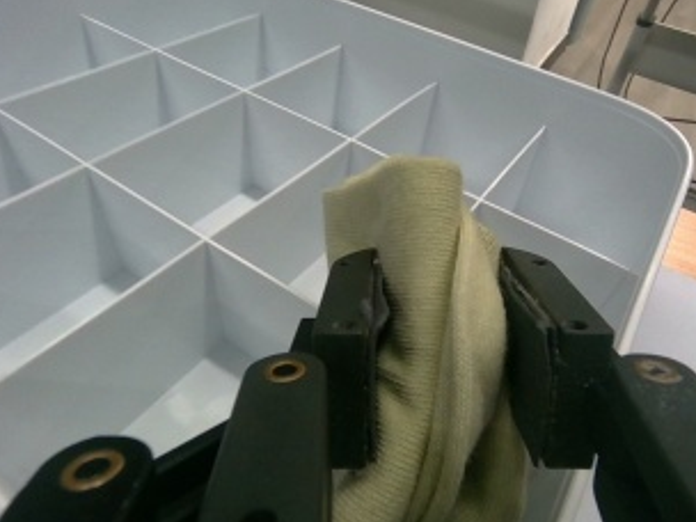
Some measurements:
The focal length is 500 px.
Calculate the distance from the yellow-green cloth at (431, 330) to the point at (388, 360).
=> Approx. 0.4 inches
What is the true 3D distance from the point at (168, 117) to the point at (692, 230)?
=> Approx. 12.7 inches
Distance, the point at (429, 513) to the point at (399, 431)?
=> Approx. 0.6 inches
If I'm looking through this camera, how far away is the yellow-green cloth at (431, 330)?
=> Approx. 3.4 inches
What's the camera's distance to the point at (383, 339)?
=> Approx. 3.5 inches
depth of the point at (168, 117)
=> Approx. 11.1 inches
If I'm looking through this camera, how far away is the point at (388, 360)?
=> Approx. 3.4 inches
